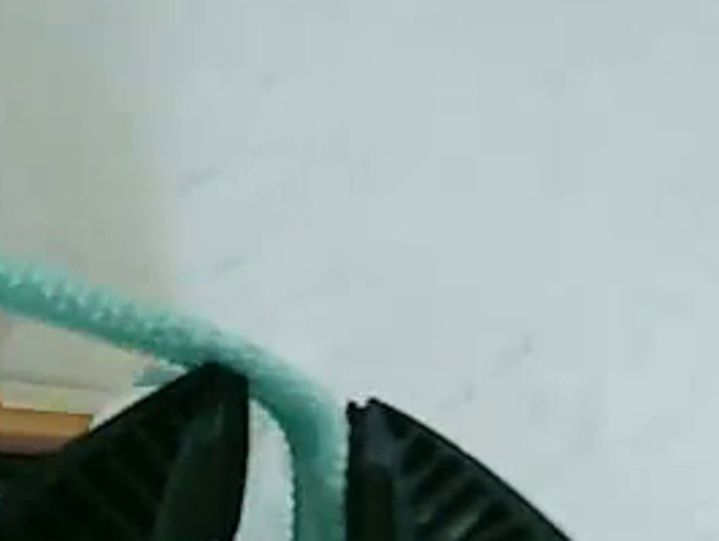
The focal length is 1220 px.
The 3D distance between point (225, 409) and point (450, 93) comes to 17 centimetres.
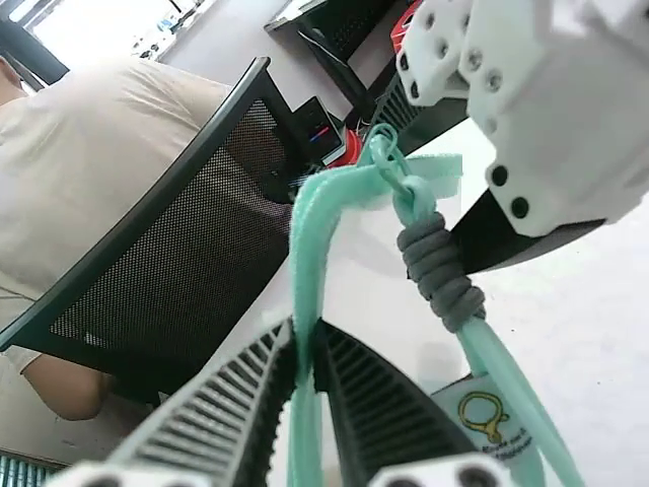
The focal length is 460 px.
The 3D distance between point (640, 457) and point (316, 230) comes to 21 centimetres.
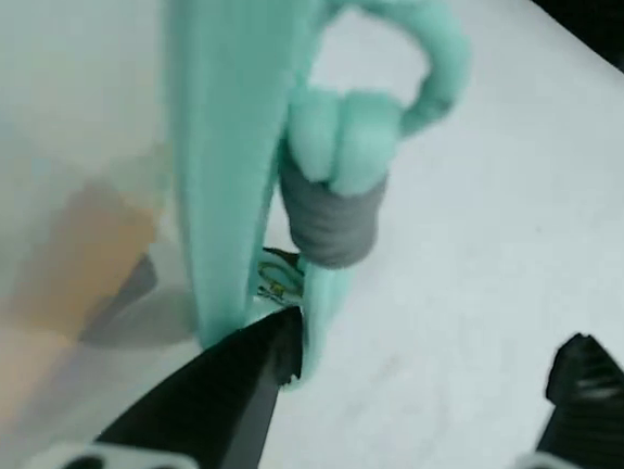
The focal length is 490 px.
The 3D distance between point (219, 365) and point (69, 153) comes to 14 centimetres.
